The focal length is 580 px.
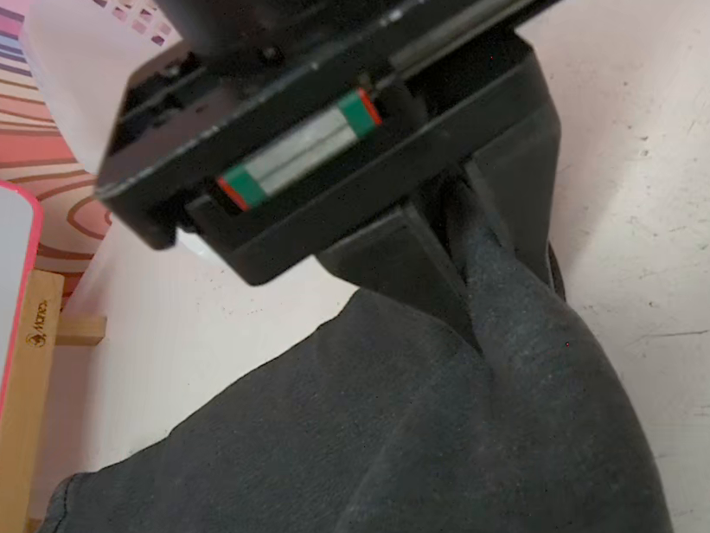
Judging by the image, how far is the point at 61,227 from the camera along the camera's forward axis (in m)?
0.604

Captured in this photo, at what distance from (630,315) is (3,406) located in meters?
0.411

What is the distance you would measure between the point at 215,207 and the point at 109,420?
382 mm

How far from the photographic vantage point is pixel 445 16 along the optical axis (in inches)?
4.21

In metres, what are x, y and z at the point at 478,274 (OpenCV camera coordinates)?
(0.031, 0.002, 0.142)

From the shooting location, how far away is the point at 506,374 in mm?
131

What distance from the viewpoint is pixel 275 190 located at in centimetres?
12.0

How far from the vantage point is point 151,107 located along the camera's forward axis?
13.2 centimetres

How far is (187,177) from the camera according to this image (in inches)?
4.59

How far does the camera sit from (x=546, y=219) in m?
0.139

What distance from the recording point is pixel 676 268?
17.5cm

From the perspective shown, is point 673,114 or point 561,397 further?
point 673,114

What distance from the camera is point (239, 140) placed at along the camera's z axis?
11.5cm

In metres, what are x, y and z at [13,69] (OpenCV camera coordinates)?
(-0.246, -0.138, 0.569)

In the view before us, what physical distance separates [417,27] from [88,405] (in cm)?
45.3

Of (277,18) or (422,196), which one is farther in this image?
(422,196)

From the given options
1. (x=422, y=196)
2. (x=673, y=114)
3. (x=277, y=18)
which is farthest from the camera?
(x=673, y=114)

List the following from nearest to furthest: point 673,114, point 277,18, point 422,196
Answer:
1. point 277,18
2. point 422,196
3. point 673,114

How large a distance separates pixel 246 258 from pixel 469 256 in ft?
0.168

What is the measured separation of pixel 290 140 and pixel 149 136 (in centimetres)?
2.6

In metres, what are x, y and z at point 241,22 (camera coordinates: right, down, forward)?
(-0.017, -0.039, 0.115)

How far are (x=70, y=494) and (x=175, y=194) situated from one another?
30.8 cm
